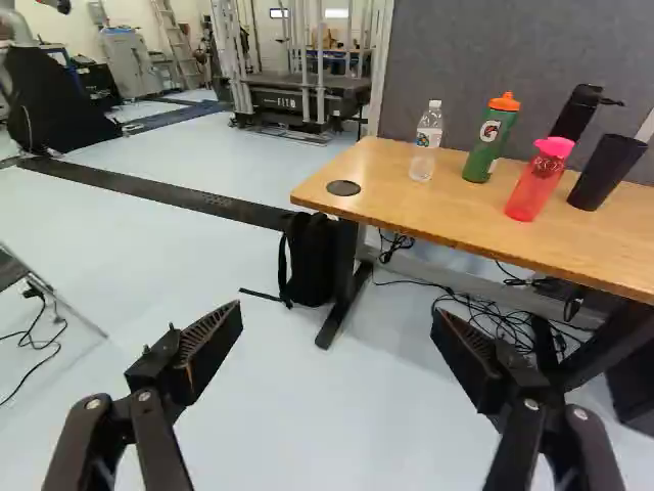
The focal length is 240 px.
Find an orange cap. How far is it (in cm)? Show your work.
Pixel: (504, 103)
Endpoints: (489, 101), (516, 101)
Size in the image = 516 - 489 = 27 px
Physical size ≈ 6.2 cm
Depth = focal length × physical size / size in the image = 240 × 6.2 / 27 = 55.1 cm
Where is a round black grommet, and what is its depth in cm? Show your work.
Pixel: (343, 188)
Endpoints: (326, 188), (360, 188)
Size in the image = 360 - 326 = 34 px
Physical size ≈ 8.9 cm
Depth = focal length × physical size / size in the image = 240 × 8.9 / 34 = 62.8 cm
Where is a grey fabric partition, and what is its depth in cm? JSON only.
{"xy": [460, 61], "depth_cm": 77.6}
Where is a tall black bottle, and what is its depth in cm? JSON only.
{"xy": [577, 112], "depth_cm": 61.0}
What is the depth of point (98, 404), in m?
0.096
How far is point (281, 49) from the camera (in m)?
5.605
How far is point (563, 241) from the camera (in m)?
0.494
